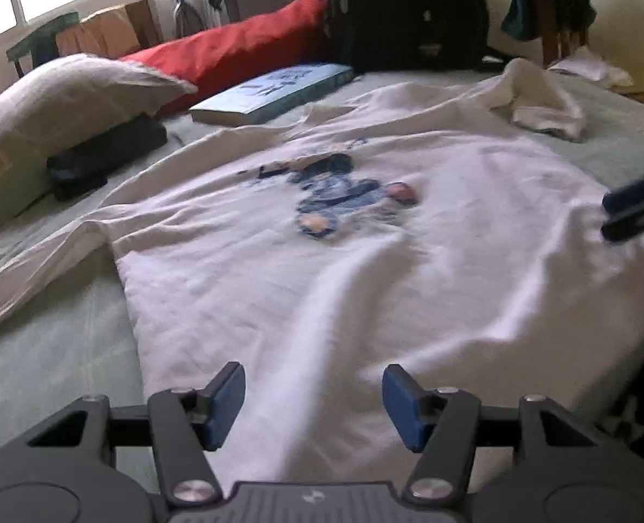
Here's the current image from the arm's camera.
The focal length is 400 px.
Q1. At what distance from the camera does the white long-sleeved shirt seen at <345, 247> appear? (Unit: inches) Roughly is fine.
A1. 11

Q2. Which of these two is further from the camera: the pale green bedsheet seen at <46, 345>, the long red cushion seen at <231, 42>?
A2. long red cushion

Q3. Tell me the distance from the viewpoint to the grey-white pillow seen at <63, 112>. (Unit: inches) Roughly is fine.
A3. 22

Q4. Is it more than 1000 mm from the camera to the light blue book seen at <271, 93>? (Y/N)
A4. N

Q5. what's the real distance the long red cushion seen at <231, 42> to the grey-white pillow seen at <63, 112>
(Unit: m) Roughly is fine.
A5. 0.45

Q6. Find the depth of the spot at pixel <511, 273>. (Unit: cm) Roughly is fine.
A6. 24

